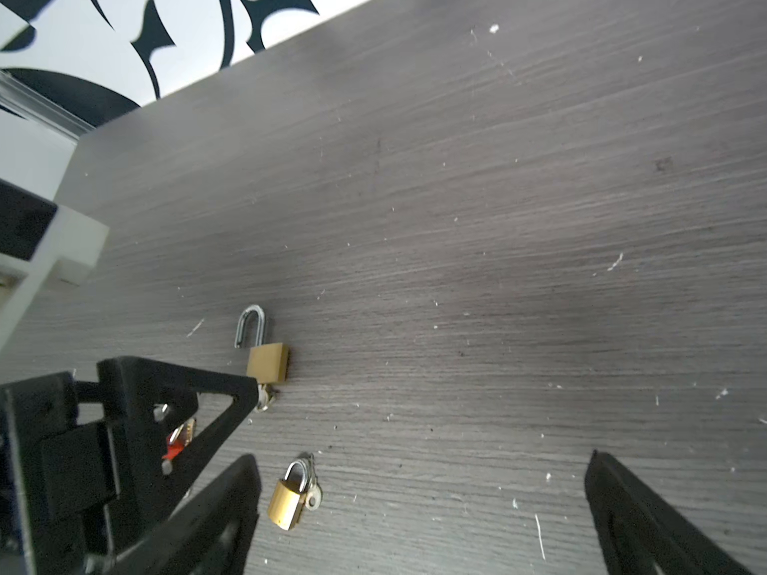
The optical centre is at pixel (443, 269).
Q1. Could you work out the 3D offset from the gripper's fingertips to the small shackle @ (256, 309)? Three numbers please, in centimeters, along the camera axes: x forward, y left, z up.
A1. (18.9, 14.2, 2.6)

Q2. In centimeters, how far is the small brass padlock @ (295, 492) from the fingertips along x, y and z, given camera axes x forward, y left, z up? Positive values mean it lies in that axis's positive direction from the fingertips.
A2. (11.6, 8.0, -7.5)

